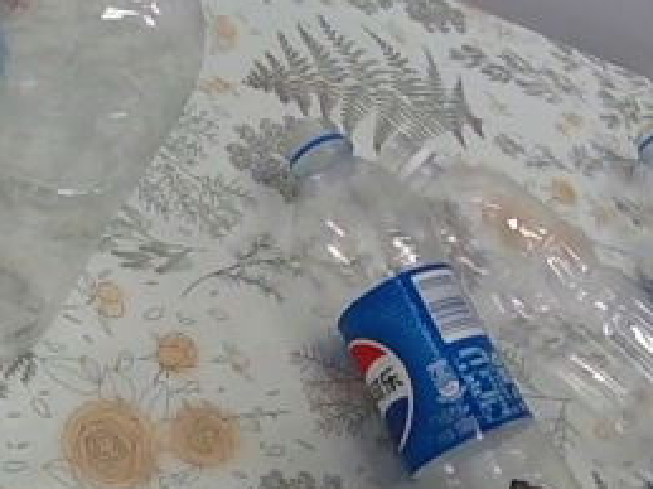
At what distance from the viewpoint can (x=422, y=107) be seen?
0.60 meters

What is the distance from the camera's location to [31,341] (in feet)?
1.23

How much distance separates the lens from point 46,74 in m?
0.26

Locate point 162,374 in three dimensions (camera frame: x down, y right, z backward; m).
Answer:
(0.054, -0.069, -0.408)

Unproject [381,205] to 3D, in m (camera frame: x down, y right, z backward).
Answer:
(-0.019, 0.028, -0.531)

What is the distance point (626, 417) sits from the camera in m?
0.53

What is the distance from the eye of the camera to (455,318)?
42.2 centimetres

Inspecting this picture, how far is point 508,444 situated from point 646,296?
223 millimetres

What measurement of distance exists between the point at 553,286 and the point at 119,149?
336 millimetres

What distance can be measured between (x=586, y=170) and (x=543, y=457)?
0.871ft

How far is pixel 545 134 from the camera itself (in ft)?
2.11

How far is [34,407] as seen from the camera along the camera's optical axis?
371 mm

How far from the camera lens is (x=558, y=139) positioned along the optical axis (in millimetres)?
646

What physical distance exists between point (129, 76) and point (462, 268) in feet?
0.99

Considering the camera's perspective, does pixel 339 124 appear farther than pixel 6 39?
Yes

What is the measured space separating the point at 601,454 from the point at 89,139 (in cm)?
33.7

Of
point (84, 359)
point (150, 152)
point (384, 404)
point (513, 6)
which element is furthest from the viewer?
point (513, 6)

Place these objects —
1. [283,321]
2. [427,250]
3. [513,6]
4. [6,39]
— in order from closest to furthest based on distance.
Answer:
1. [6,39]
2. [283,321]
3. [427,250]
4. [513,6]

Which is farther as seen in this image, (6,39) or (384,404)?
(384,404)

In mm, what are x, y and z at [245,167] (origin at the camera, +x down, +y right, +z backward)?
(-37, -41, -500)

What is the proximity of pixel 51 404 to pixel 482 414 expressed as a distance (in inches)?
6.77

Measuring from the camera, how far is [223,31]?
1.810 feet

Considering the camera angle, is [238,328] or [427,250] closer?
[238,328]
